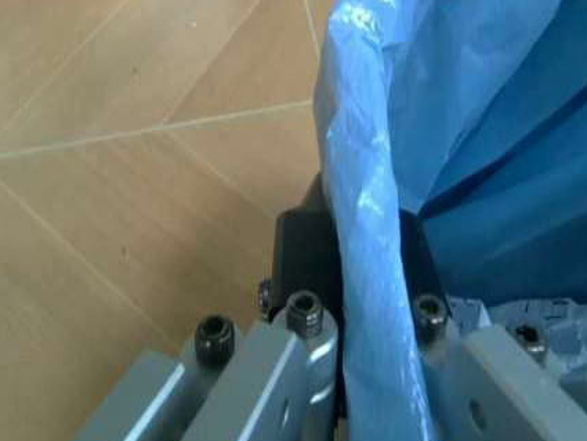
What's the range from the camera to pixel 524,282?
Around 8.3 inches.
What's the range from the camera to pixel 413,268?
Around 3.7 inches.
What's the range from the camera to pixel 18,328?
Around 17.0 inches.
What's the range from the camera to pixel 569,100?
Around 6.8 inches.
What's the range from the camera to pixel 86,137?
Around 20.0 inches.
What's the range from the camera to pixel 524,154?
Around 7.5 inches.
